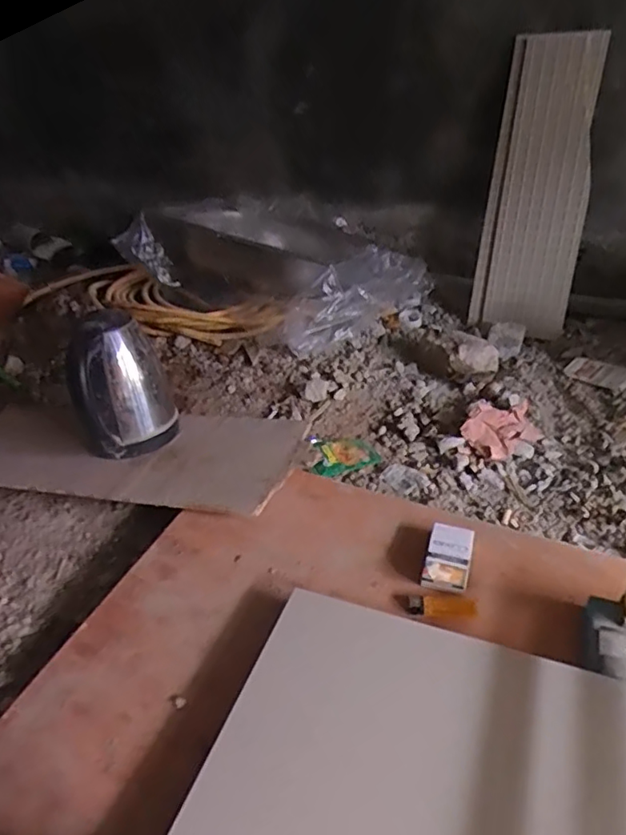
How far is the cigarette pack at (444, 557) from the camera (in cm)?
73.2
